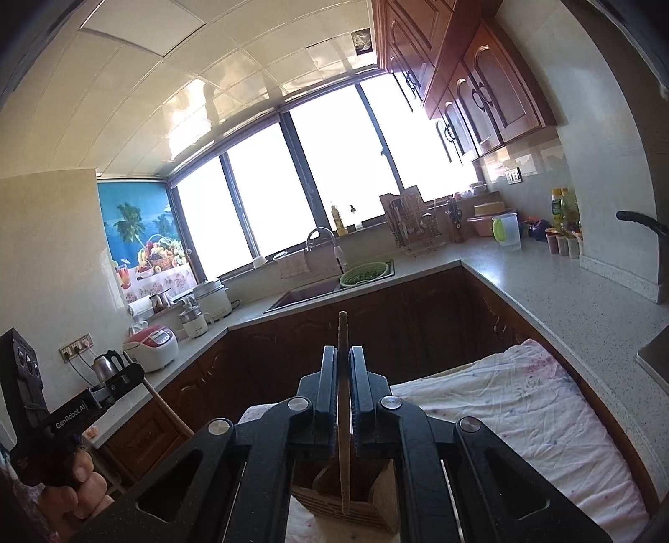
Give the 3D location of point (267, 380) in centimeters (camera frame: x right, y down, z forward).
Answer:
(-47.8, 62.0, 157.8)

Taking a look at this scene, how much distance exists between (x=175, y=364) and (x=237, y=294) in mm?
1032

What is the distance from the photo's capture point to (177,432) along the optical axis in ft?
2.925

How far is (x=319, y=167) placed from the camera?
1.857 m

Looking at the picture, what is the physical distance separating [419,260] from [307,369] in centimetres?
92.3

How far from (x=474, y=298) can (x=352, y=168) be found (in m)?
1.315

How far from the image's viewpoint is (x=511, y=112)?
587 mm

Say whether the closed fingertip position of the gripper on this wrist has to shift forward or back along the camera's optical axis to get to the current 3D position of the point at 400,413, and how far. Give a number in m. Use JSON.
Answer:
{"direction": "back", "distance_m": 0.057}

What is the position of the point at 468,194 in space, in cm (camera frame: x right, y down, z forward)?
(88.6, -63.9, 153.2)

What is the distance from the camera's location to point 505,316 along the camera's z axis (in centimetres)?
72.1

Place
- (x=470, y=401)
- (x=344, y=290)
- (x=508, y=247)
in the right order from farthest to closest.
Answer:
(x=344, y=290)
(x=508, y=247)
(x=470, y=401)

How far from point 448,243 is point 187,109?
6.481ft

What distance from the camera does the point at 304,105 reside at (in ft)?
5.652

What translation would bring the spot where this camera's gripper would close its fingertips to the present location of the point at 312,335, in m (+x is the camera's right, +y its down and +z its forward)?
(-0.151, 0.235, 1.285)

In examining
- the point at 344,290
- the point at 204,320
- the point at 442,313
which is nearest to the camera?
the point at 442,313

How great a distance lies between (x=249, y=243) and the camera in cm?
211.5

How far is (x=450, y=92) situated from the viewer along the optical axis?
94.0cm

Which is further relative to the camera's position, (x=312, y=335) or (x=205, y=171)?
(x=205, y=171)

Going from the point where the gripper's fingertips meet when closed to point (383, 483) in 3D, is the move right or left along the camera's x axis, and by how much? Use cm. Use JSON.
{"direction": "right", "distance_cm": 4.5}

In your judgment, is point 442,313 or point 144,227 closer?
point 442,313

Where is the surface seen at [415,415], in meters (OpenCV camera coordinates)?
(0.023, 0.040, 0.071)

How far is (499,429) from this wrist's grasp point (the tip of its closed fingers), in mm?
384

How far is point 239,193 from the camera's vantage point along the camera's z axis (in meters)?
2.031

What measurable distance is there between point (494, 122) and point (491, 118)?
0.068ft

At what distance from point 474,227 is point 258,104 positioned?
186.4 cm

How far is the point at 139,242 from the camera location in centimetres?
161.6

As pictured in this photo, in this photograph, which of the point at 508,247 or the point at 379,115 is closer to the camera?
the point at 508,247
